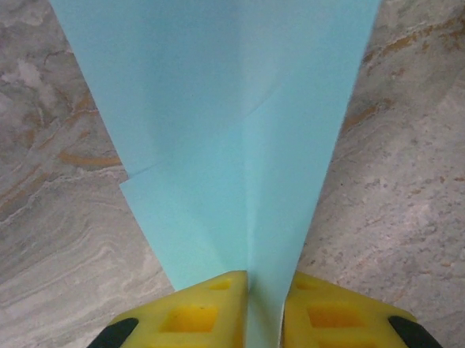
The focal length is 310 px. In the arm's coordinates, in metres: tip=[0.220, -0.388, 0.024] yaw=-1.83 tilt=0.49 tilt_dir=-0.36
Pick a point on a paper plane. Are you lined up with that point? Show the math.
Paper plane: pixel (228, 123)
Going straight down, the gripper lands at: (261, 287)
Gap right in the picture ≈ -0.010 m
Gap up in the picture ≈ 0.050 m
Picture right, in the arm's axes = (cos(yaw), sin(yaw)) = (cos(-1.83), sin(-1.83)) = (-0.256, -0.967)
Picture up, in the arm's axes = (-sin(yaw), cos(yaw)) = (0.967, -0.256)
Move = gap right · picture right + gap up · picture up = -0.010 · (-0.256, -0.967) + 0.050 · (0.967, -0.256) = (0.051, -0.003) m
Target = tip + move = (0.220, -0.388) + (0.051, -0.003) = (0.271, -0.391) m
Length of the move = √(0.051² + (-0.003)²) = 0.051 m
Lined up (within 0.02 m)? 0.051 ≥ 0.02, so no
